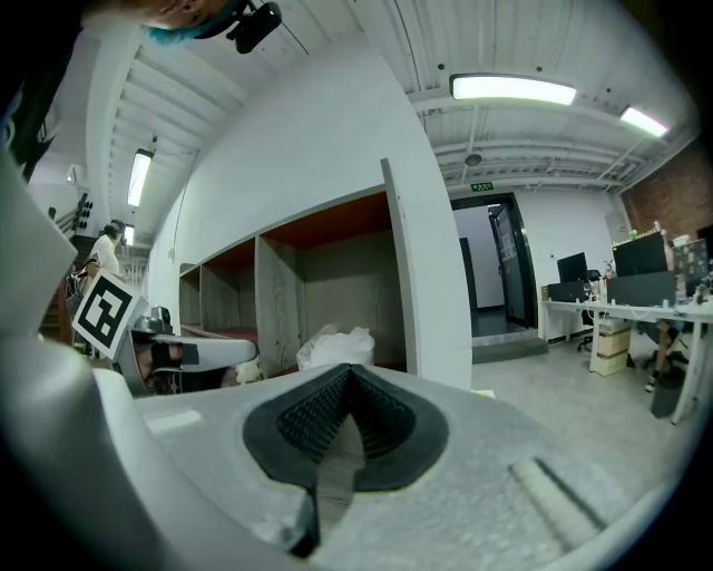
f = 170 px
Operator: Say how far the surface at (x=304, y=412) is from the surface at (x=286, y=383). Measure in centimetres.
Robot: 2.0 cm.
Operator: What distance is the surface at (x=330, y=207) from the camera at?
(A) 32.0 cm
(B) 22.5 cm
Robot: B
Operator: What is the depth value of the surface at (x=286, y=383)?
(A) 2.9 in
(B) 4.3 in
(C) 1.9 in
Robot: A
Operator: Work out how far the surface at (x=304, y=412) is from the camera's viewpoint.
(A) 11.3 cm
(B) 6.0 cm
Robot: B
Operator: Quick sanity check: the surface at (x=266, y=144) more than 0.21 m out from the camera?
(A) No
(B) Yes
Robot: B
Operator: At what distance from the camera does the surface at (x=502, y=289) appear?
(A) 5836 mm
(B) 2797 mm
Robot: B
